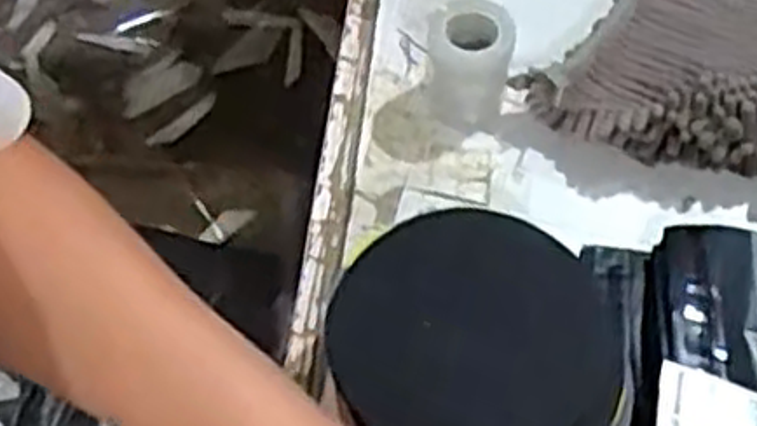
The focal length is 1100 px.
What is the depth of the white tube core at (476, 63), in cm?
66.8
